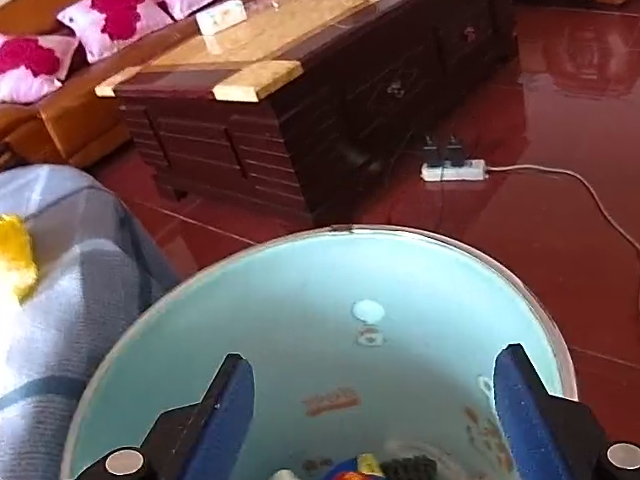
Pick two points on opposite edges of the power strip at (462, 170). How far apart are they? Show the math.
Actual size ≈ 17.0 cm
Opposite edges: (421, 171), (486, 170)
Apparent size = √((486 − 421)² + (171 − 170)²) = 65 px
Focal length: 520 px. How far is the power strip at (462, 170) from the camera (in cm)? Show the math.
Depth = focal length × actual size ÷ apparent size = 520 × 17.0 ÷ 65 = 136.0 cm
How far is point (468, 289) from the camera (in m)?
0.25
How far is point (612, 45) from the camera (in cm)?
189.1
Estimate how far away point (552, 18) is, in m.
2.23
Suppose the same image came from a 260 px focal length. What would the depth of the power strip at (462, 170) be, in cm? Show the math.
Depth = focal length × actual size ÷ apparent size = 260 × 17.0 ÷ 65 = 68.0 cm
